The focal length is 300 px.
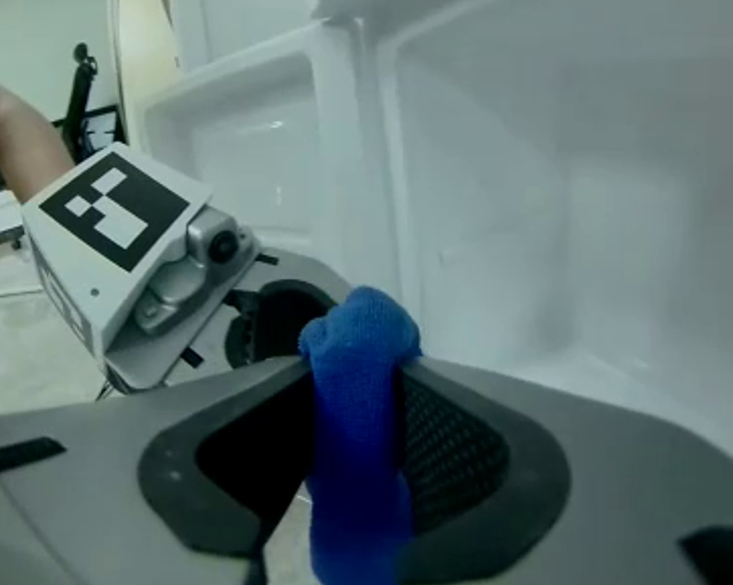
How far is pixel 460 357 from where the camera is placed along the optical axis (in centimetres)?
29.8

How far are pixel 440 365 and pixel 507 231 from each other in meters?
0.184

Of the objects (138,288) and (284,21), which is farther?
(284,21)

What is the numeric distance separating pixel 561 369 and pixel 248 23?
71.1cm

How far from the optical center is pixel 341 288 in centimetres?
19.1

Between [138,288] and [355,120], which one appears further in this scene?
[355,120]

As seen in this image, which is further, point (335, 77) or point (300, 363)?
point (335, 77)

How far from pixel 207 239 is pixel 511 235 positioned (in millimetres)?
233

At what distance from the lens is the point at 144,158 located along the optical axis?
0.125 m

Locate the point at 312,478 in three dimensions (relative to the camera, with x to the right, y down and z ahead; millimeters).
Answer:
(-20, 74, 116)

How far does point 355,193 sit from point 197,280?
120 mm

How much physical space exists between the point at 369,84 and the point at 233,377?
0.179 meters

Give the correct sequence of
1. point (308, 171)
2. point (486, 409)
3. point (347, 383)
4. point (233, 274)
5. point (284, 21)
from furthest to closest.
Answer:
point (284, 21)
point (308, 171)
point (233, 274)
point (347, 383)
point (486, 409)

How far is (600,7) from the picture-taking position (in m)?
0.118

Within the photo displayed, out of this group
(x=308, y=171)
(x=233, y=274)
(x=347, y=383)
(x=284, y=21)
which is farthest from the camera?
(x=284, y=21)

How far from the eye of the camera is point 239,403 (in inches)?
2.98

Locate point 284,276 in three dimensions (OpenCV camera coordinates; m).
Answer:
(-0.047, -0.008, 0.174)

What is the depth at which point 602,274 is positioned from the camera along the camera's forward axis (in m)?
0.243

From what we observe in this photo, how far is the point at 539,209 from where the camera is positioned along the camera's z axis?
0.247 m

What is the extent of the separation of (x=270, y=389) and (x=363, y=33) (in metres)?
0.197

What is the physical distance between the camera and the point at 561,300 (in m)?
0.290

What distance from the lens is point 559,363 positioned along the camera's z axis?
29.2cm

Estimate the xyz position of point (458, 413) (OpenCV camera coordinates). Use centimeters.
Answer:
(2.3, 3.2, 7.8)
